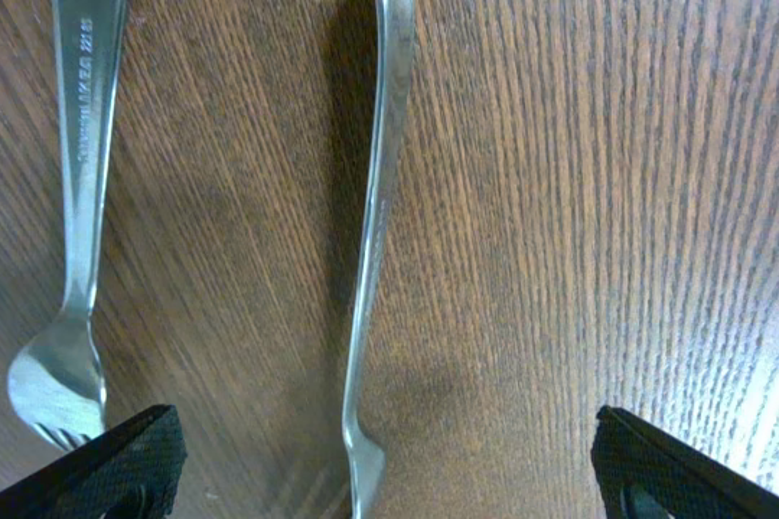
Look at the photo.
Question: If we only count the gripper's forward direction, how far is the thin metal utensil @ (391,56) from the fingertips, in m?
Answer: 0.036

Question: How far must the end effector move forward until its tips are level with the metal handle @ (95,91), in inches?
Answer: 1.5

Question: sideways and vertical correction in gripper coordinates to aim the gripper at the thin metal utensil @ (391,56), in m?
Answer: right: 0.002, then up: 0.069

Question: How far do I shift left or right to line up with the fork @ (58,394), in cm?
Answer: left: 9.1

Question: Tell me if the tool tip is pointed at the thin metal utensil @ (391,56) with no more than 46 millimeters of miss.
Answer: no

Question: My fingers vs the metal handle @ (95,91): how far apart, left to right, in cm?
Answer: left: 6.4

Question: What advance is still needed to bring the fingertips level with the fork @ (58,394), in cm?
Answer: 3.0

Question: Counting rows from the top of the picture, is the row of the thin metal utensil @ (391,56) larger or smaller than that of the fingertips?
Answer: smaller

